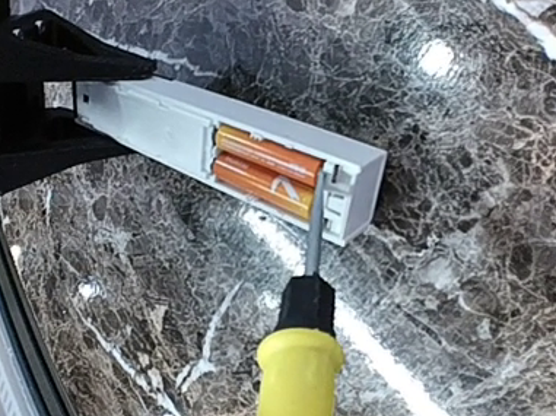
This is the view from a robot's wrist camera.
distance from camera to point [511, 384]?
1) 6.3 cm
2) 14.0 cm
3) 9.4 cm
2

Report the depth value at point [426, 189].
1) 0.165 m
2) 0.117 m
1

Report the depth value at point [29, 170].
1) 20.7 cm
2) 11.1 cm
1

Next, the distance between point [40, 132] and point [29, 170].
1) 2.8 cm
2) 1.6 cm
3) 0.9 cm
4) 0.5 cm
1

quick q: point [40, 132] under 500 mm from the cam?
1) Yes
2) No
1

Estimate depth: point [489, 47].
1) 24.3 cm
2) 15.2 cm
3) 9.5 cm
2

